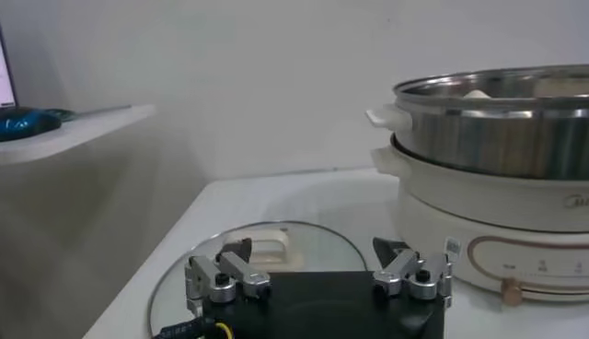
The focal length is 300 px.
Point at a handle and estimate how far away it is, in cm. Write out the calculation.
Position in the image: (389, 118)
Edges: (367, 117), (410, 117)
Apparent size = 410 - 367 = 43 px
Real size ≈ 5.2 cm
Depth = focal length * real size / apparent size = 300 * 5.2 / 43 = 36.3 cm
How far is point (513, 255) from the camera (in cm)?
30.3
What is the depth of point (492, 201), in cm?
29.7
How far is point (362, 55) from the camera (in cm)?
65.6
